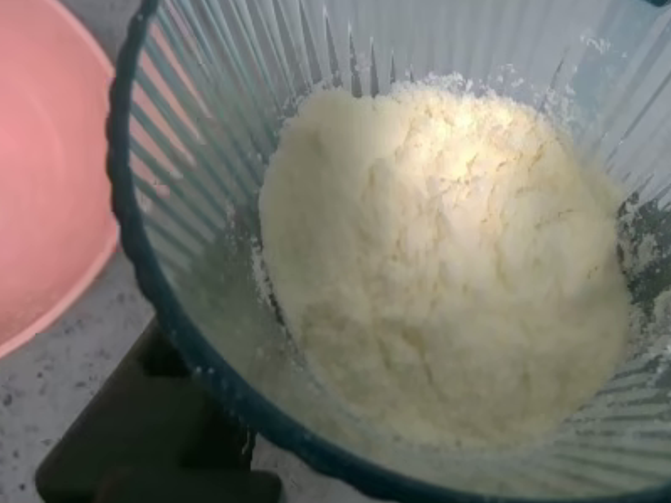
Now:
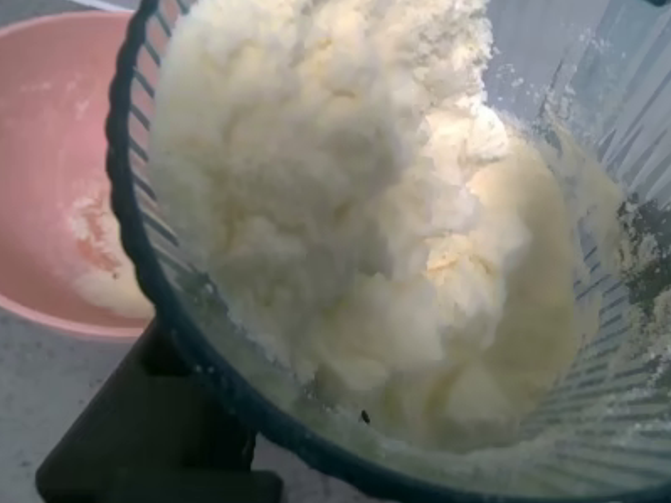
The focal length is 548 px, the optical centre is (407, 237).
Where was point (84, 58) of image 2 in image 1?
out of view
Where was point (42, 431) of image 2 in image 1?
out of view
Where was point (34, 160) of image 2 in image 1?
out of view
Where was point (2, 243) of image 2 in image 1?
out of view
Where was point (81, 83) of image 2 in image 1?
out of view
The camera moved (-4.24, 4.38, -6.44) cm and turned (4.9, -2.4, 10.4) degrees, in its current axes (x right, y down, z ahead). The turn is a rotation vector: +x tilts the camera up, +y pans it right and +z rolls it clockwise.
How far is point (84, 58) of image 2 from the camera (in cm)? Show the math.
Same point in image 1: out of view, so can't triangulate
Depth by eye ≈ 24.4 cm
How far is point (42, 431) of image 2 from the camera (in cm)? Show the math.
Same point in image 1: out of view, so can't triangulate
Depth by eye ≈ 21.8 cm
